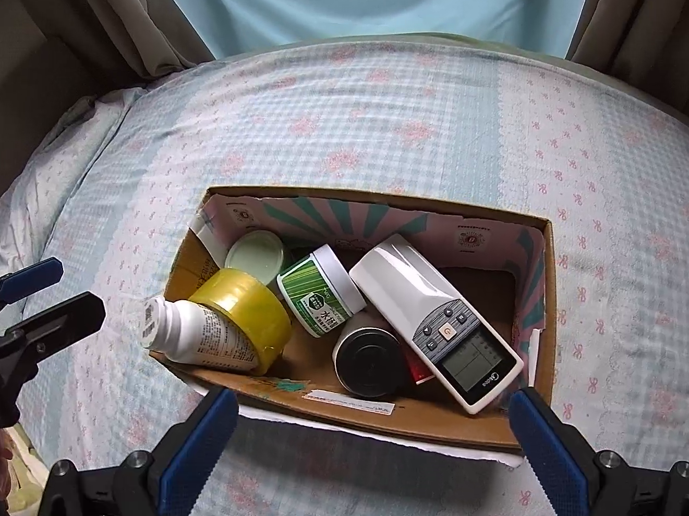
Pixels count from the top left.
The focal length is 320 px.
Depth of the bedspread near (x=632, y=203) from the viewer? The bedspread near (x=632, y=203) sits about 0.302m away.
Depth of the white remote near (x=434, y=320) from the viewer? The white remote near (x=434, y=320) sits about 0.235m away.
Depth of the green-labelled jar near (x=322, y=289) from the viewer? The green-labelled jar near (x=322, y=289) sits about 0.257m away.
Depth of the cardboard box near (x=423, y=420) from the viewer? The cardboard box near (x=423, y=420) sits about 0.205m away.
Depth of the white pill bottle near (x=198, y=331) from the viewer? The white pill bottle near (x=198, y=331) sits about 0.214m away.
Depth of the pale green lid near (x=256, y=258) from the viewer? The pale green lid near (x=256, y=258) sits about 0.300m away.
